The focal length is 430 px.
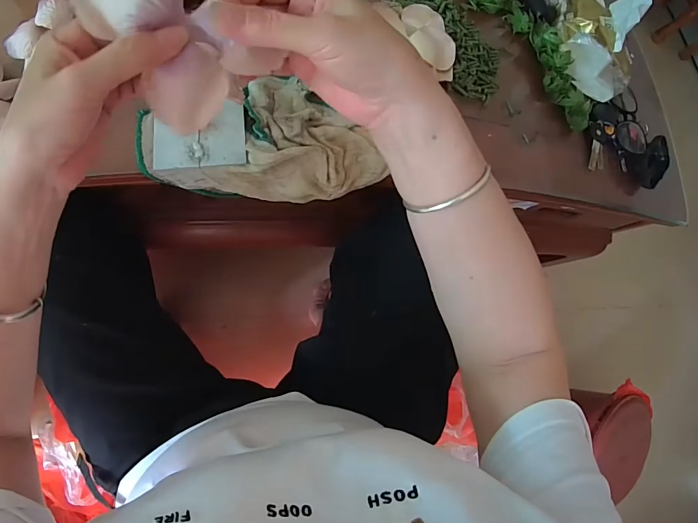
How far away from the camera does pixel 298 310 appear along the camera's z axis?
847 mm

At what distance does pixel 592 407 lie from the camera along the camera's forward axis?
0.69m

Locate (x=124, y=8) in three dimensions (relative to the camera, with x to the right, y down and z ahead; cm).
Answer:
(-9.9, -12.7, 15.6)

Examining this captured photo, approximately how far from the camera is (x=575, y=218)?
58.0 centimetres

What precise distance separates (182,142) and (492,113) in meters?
0.33

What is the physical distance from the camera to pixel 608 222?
0.59 meters

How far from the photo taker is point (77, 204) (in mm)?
352

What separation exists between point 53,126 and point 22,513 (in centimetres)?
22.6

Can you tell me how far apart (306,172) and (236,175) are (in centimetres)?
6.1

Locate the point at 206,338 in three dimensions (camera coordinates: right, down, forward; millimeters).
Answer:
(-297, 161, 845)

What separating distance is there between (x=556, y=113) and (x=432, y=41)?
0.628 feet

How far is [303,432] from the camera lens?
317mm

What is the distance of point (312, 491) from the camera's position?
210 mm

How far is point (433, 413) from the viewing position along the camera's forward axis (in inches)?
18.72

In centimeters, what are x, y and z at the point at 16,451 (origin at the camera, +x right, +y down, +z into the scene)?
(-23.2, 13.4, 20.9)

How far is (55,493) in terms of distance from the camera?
493 mm
